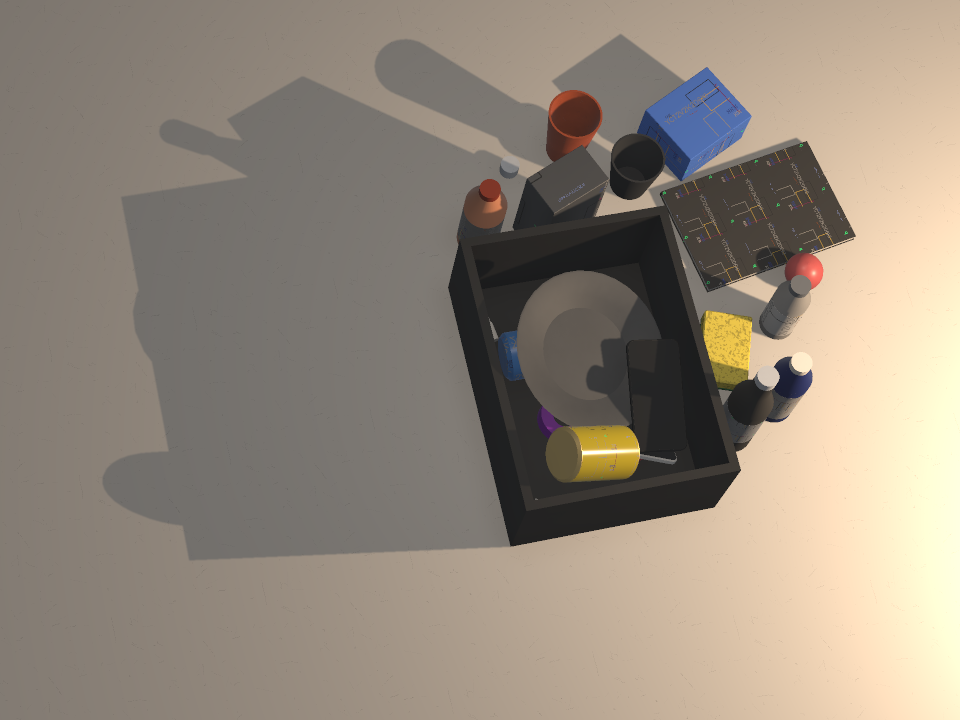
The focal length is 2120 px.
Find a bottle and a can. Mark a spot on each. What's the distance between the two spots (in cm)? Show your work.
Bottle: pixel (483, 211), depth ~ 299.0 cm
Can: pixel (592, 453), depth ~ 279.2 cm
Gap across the image ~ 36.3 cm
Depth gap = 299.0 - 279.2 = 19.8 cm
Distance = sqrt(gap across the image**2 + depth gap**2) = sqrt(36.3**2 + 19.8**2) = 41.3 cm
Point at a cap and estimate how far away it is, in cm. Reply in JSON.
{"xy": [509, 167], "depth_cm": 314.7}
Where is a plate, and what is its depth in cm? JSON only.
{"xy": [582, 346], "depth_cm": 292.6}
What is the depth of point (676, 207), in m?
3.164
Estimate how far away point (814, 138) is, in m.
3.246
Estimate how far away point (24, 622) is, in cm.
284.3
